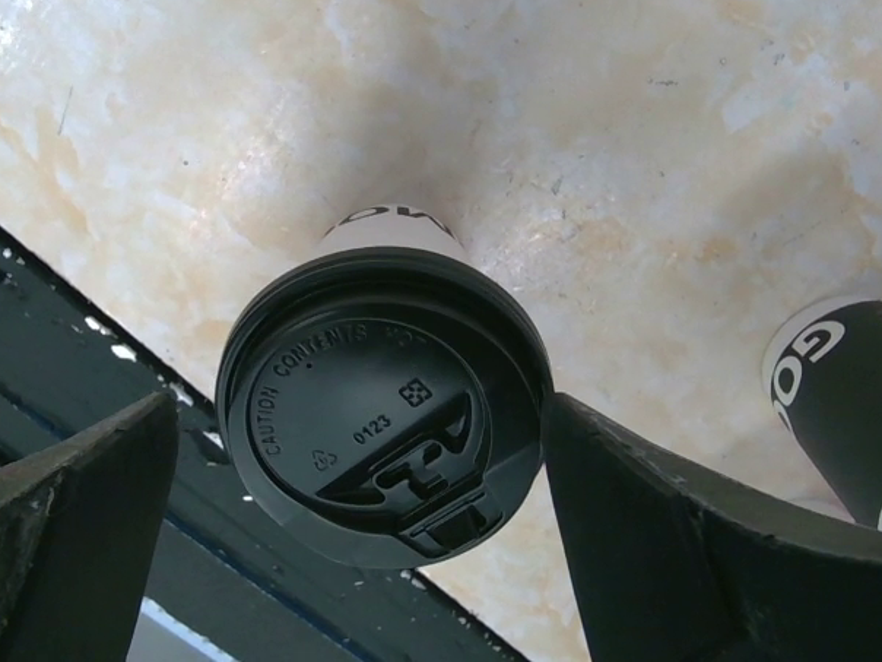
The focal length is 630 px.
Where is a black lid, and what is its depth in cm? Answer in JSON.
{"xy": [386, 383], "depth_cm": 14.5}
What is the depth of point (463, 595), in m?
0.342
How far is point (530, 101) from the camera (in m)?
0.236
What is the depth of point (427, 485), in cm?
15.4
